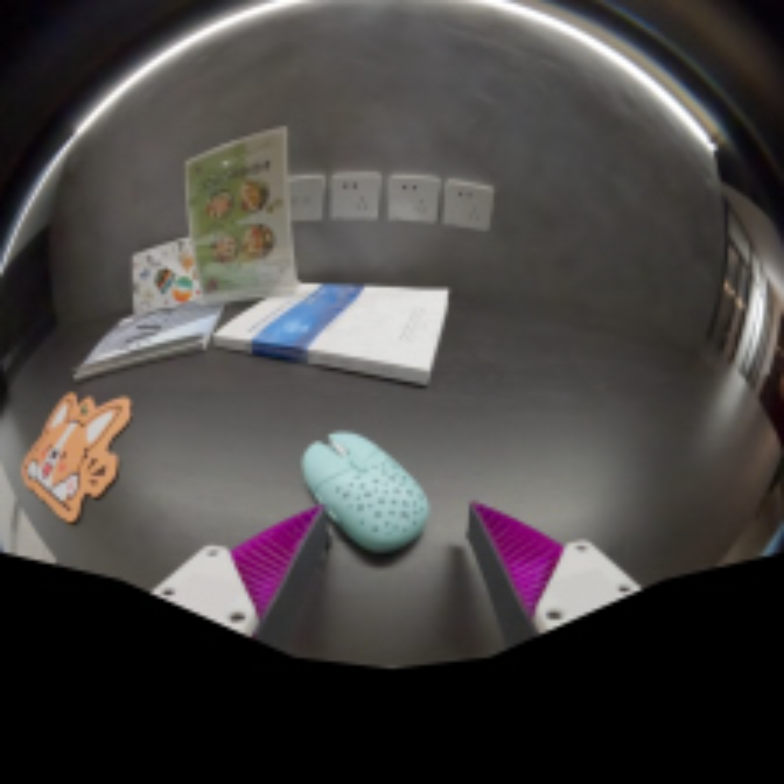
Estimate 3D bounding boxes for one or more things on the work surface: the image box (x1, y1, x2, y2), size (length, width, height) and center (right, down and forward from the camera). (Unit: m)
1. mint green computer mouse: [301, 434, 430, 553]; [0.095, 0.054, 0.034]; [-0.021, 0.069, 0.200] m

